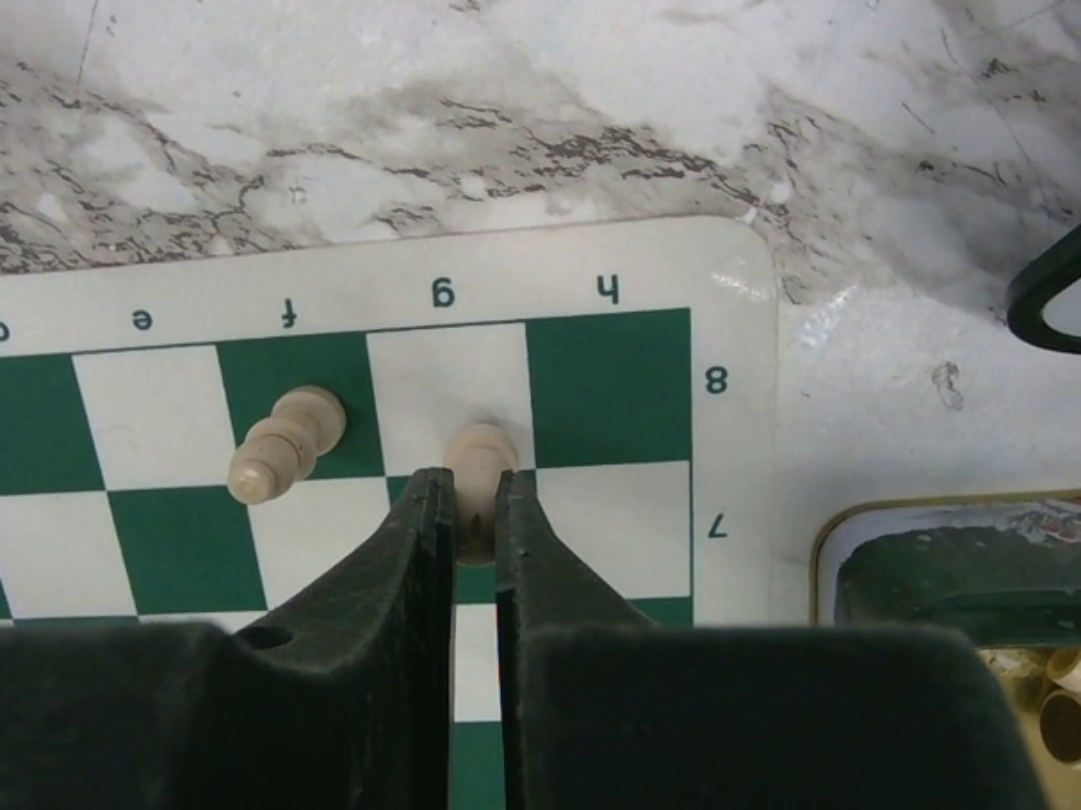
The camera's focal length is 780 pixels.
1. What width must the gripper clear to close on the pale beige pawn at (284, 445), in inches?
0.6 in
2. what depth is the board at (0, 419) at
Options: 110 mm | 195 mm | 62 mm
195 mm
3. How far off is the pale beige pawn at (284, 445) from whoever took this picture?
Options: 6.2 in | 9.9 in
6.2 in
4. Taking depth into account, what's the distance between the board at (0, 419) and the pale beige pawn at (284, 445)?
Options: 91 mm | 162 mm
91 mm
